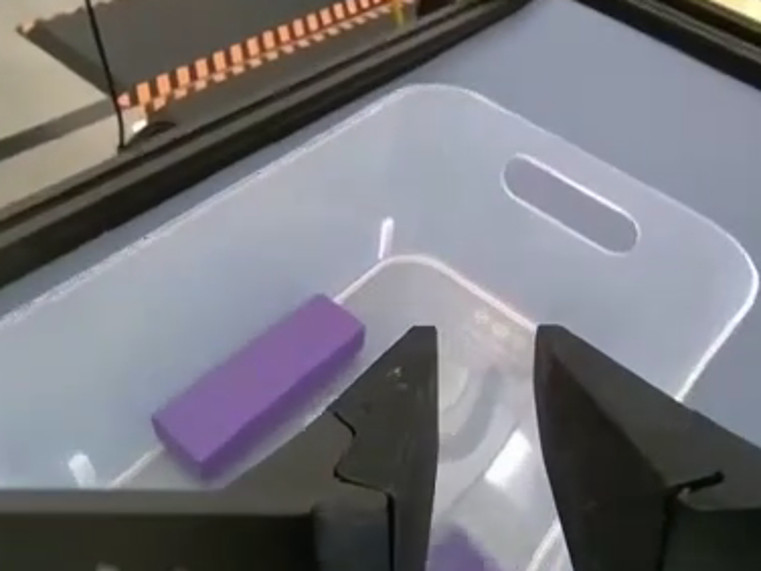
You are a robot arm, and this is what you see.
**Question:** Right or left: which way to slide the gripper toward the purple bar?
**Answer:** Left

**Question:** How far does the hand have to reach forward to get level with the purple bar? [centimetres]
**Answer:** 9.0 centimeters

